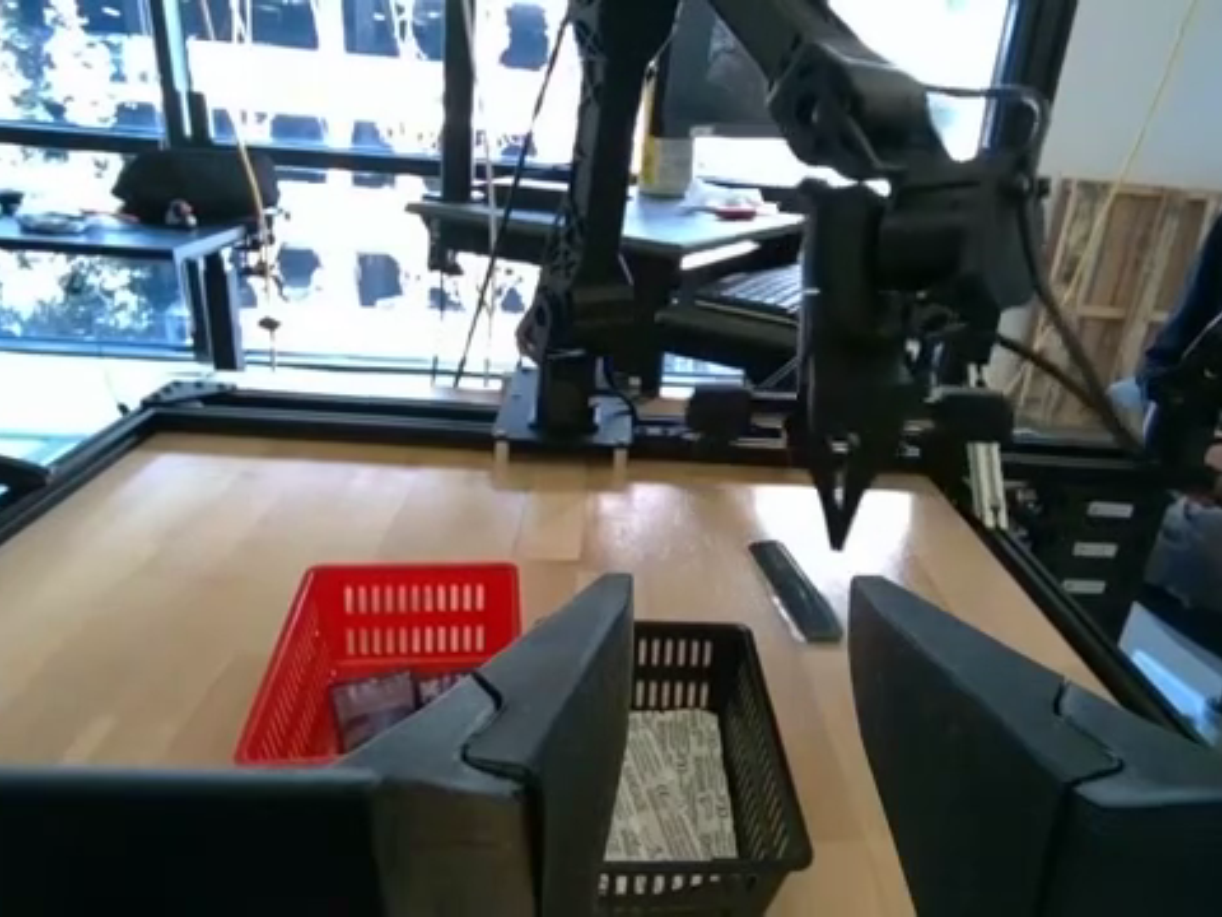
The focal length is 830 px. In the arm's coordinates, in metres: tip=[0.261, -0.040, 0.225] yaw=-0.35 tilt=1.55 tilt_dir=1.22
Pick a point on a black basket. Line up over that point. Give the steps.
Black basket: at (696, 673)
Where the gripper would land: below the picture
Error right in the picture ≈ 0.031 m
Error up in the picture ≈ 0.274 m
Picture right, in the arm's axes = (cos(yaw), sin(yaw)) = (cos(-0.35), sin(-0.35)) = (0.939, -0.343)
Picture up, in the arm's axes = (-sin(yaw), cos(yaw)) = (0.343, 0.939)
Move = error right * picture right + error up * picture up = 0.031 * (0.939, -0.343) + 0.274 * (0.343, 0.939) = (0.123, 0.247) m
Target = tip + move = (0.261, -0.040) + (0.123, 0.247) = (0.384, 0.207) m
Length of the move = sqrt(0.123^2 + 0.247^2) = 0.276 m
Lined up before the move (within 0.02 m)? 0.276 >= 0.02, so no
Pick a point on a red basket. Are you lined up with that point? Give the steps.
Red basket: at (385, 620)
Where the gripper would land: below the picture
Error right in the picture ≈ -0.141 m
Error up in the picture ≈ 0.300 m
Picture right, in the arm's axes = (cos(yaw), sin(yaw)) = (cos(-0.35), sin(-0.35)) = (0.939, -0.343)
Picture up, in the arm's axes = (-sin(yaw), cos(yaw)) = (0.343, 0.939)
Move = error right * picture right + error up * picture up = -0.141 * (0.939, -0.343) + 0.300 * (0.343, 0.939) = (-0.029, 0.330) m
Target = tip + move = (0.261, -0.040) + (-0.029, 0.330) = (0.232, 0.290) m
Length of the move = sqrt((-0.029)^2 + 0.330^2) = 0.331 m
Lined up (within 0.02 m)? 0.331 >= 0.02, so no
